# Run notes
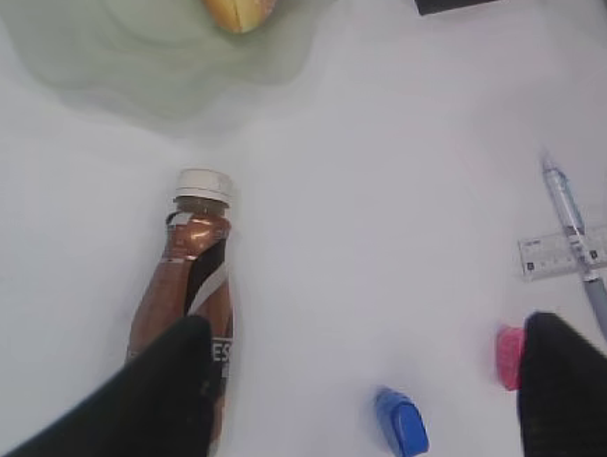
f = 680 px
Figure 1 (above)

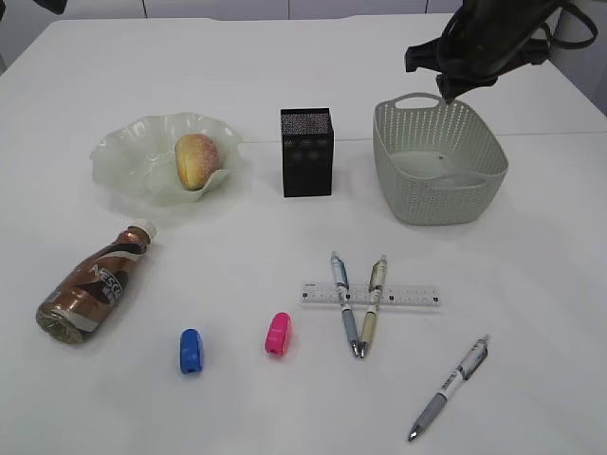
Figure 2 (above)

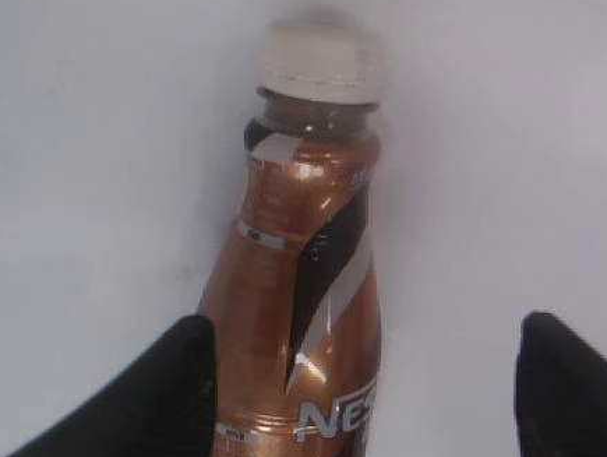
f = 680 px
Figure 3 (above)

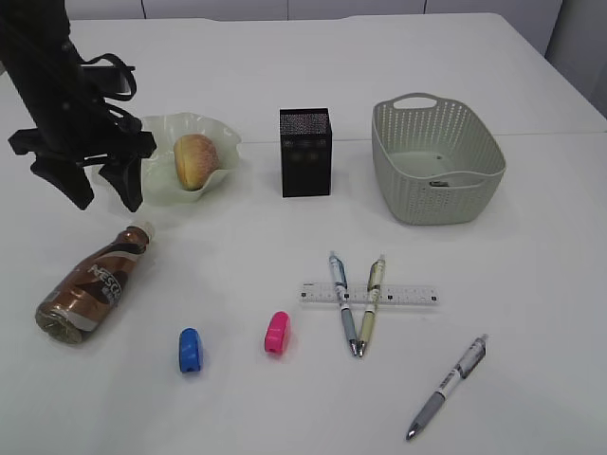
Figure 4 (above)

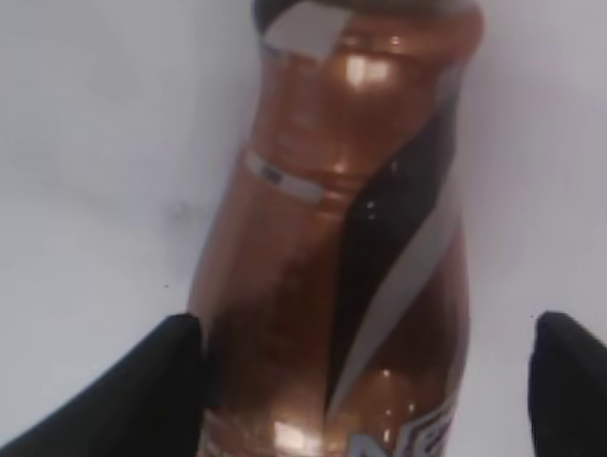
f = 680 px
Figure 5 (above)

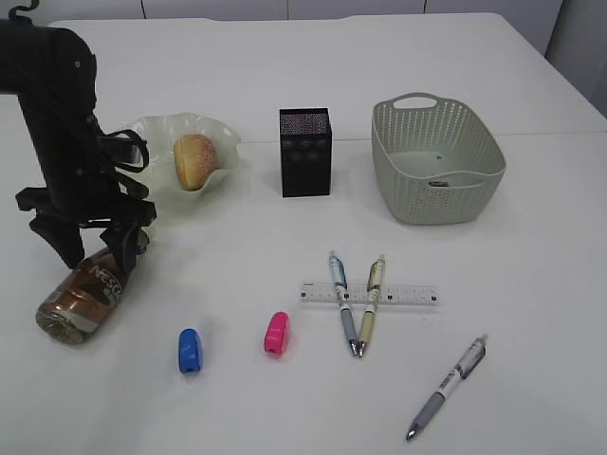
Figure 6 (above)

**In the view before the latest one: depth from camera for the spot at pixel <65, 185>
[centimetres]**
about 16.1 centimetres

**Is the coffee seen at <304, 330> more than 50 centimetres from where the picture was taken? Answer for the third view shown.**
nope

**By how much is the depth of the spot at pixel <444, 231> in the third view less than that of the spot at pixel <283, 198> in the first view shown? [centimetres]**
22.7 centimetres

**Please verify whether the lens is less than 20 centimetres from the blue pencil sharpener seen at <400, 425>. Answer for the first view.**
nope

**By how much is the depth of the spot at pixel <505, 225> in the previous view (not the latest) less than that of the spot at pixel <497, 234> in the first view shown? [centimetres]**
31.5 centimetres

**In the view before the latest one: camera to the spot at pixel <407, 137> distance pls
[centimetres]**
about 10.2 centimetres

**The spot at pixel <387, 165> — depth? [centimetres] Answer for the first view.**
about 47.0 centimetres

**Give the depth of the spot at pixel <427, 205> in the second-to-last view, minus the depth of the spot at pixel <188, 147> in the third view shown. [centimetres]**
-10.9 centimetres

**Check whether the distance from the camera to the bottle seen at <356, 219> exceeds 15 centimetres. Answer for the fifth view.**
nope

